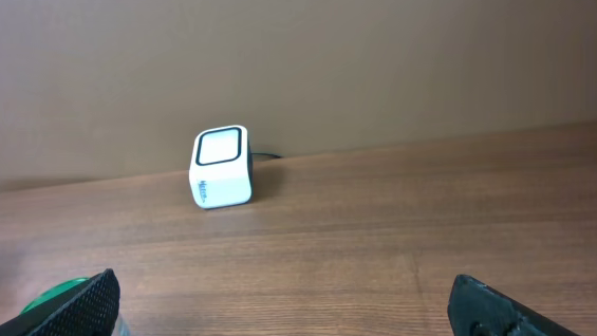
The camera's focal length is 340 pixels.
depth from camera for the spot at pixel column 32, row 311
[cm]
The picture puts the spot at pixel column 32, row 311 at a depth of 6.8 cm.

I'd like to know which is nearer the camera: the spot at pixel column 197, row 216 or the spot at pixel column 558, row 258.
Of the spot at pixel column 197, row 216 and the spot at pixel column 558, row 258, the camera is closer to the spot at pixel column 558, row 258.

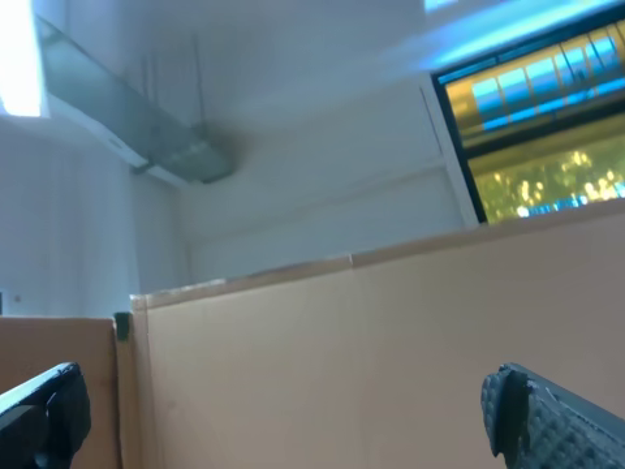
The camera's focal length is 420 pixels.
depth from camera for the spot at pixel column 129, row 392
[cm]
The picture puts the spot at pixel column 129, row 392 at a depth of 88.0 cm.

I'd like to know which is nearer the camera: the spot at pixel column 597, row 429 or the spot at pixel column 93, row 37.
Of the spot at pixel column 597, row 429 and the spot at pixel column 93, row 37, the camera is closer to the spot at pixel column 597, row 429.

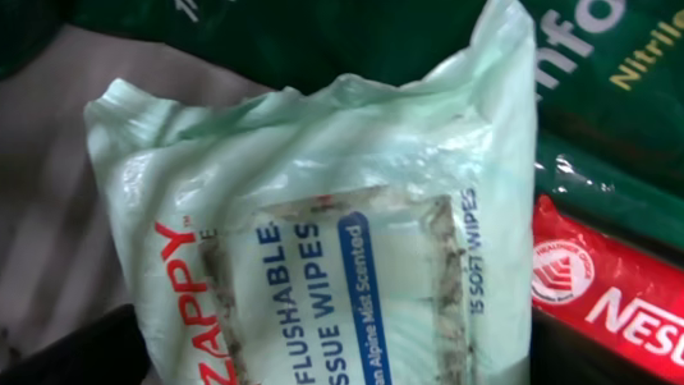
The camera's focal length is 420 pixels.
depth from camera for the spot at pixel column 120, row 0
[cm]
The picture puts the spot at pixel column 120, row 0 at a depth of 7.5 cm.

